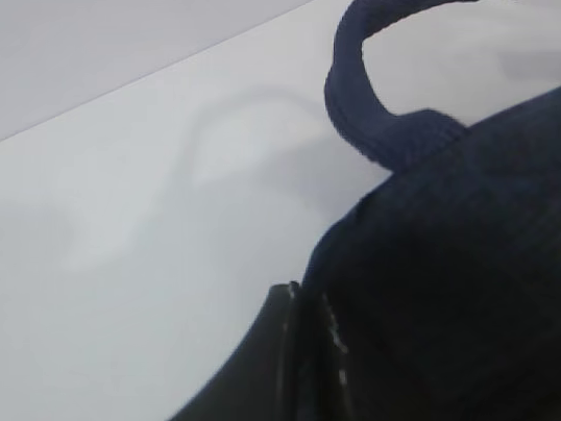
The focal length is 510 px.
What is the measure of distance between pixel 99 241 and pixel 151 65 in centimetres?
16.4

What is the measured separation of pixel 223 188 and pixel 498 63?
0.732ft

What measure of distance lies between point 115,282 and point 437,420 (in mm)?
267

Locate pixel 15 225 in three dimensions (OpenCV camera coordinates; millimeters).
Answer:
(-173, 10, 343)

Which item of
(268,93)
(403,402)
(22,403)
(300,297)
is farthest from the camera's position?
(268,93)

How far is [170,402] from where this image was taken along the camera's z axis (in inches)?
10.40

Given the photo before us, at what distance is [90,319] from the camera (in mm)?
297

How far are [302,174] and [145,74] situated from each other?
17.4 cm

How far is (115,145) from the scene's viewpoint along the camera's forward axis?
375mm

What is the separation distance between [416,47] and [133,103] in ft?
0.736

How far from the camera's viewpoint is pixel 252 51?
1.369 ft

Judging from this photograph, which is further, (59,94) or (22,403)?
(59,94)

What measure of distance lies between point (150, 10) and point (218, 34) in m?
0.062

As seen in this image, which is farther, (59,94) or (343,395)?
(59,94)

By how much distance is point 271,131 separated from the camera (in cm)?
36.1

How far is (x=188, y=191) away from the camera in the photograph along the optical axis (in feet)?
1.111

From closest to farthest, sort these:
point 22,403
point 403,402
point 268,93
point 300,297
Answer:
1. point 403,402
2. point 300,297
3. point 22,403
4. point 268,93

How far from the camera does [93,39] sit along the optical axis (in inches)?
15.01

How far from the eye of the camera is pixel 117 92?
41.1 centimetres

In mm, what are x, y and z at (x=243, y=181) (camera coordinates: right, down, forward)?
(-24, -19, 337)

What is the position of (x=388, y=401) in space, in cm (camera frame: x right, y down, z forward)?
(1.5, 2.7, 7.4)

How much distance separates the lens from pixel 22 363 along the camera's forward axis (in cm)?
28.8

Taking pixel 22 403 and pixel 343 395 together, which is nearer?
pixel 343 395
